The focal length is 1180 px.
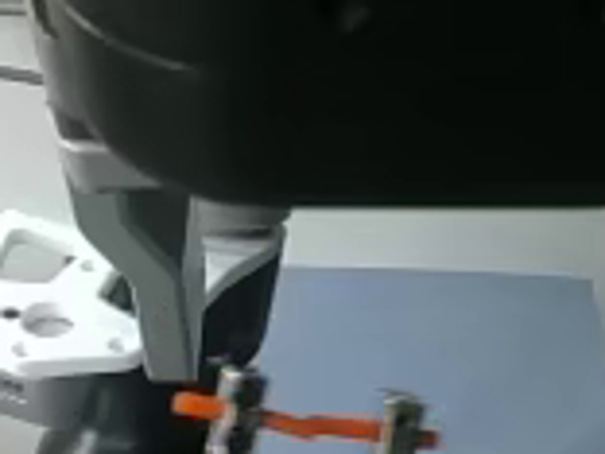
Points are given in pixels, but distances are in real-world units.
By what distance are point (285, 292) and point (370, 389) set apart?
207 millimetres

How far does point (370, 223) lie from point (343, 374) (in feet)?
1.174

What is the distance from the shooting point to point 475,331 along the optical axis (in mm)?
1016

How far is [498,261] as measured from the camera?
1280 mm

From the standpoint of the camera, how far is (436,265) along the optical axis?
4.085ft

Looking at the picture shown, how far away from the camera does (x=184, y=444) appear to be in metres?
0.379

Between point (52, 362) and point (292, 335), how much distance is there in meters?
0.677

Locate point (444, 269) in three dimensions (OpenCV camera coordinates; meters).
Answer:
(0.140, 0.042, 1.160)

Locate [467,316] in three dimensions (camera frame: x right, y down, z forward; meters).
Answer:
(0.148, 0.080, 1.053)

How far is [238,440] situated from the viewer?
17.1 cm

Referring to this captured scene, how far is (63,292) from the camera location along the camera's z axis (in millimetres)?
319

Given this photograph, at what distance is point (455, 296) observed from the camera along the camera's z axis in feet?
3.586

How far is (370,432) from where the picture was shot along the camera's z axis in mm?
176

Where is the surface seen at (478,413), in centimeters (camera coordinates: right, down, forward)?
(13.1, 13.9, 86.9)

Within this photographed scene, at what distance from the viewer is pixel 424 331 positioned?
100.5cm

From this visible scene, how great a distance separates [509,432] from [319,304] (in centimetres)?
25.9
